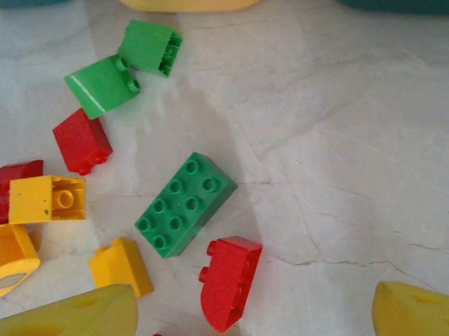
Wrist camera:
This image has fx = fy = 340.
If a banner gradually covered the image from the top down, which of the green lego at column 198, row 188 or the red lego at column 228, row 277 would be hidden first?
The green lego.

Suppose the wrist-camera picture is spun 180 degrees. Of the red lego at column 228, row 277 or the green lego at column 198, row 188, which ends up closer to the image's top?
The red lego.

